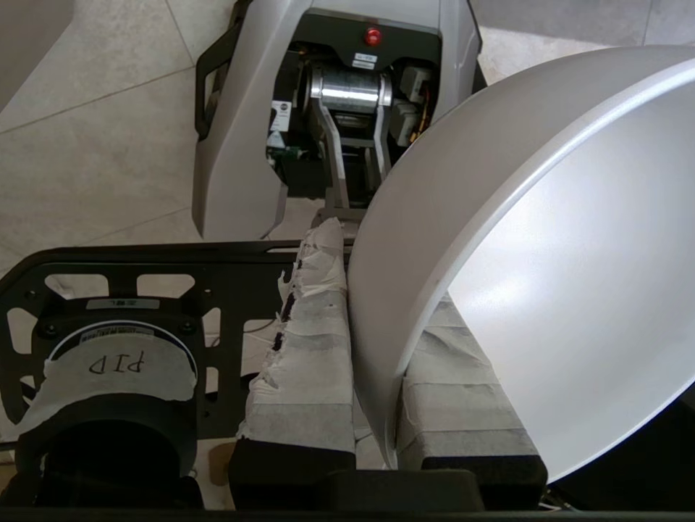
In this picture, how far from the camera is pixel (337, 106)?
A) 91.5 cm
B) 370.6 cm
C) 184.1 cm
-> A
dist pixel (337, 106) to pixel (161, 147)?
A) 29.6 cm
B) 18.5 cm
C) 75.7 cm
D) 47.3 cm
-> D
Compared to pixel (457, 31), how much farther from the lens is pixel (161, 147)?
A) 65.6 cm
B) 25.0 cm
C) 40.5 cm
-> B
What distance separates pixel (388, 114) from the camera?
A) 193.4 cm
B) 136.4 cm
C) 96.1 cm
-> C
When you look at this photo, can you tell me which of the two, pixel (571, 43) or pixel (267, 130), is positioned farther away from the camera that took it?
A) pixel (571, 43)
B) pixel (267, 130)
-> A
